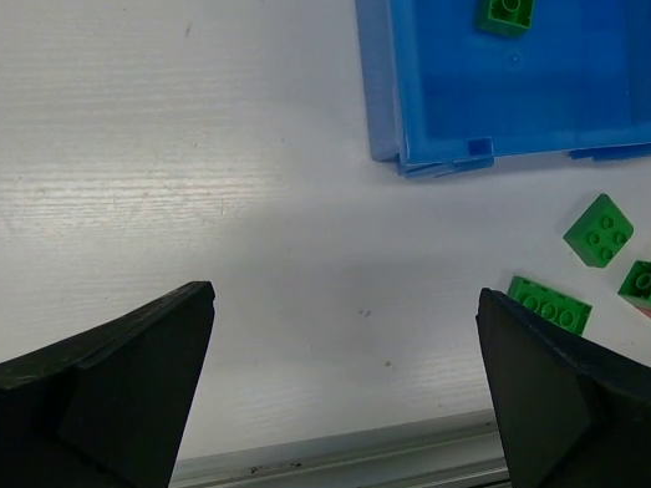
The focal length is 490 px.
Operator: With the camera turning leftward, would whatever is at the centre of the current view leave the shot later or earlier than the long green lego at 549,304?
Robot: Later
Operator: Treating the picture as a map oriented with north at the top, which is further south: the long green lego at 549,304 or the single green brick at 508,1?
Robot: The long green lego
Operator: Ranked by vertical place in the image, with rank 1 nearest the top edge, which of the square green lego at 598,229 or the single green brick at 508,1 has the lower-numbered rank?
Robot: The single green brick
